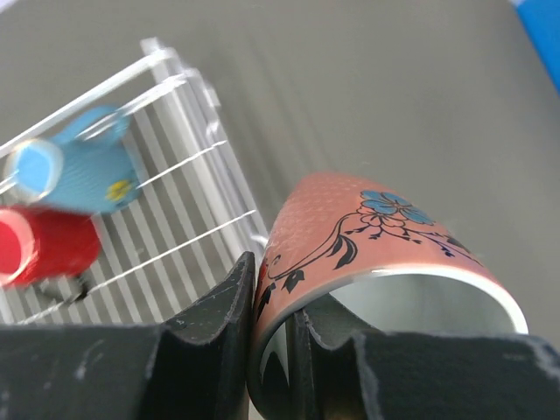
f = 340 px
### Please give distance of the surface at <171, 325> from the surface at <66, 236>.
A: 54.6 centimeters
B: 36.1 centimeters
B: 36.1 centimeters

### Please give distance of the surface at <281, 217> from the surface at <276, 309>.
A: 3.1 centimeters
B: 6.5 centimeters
B: 6.5 centimeters

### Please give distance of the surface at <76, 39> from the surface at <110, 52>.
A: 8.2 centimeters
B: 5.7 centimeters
B: 5.7 centimeters

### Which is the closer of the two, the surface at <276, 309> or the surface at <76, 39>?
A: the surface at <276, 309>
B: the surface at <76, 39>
A: the surface at <276, 309>

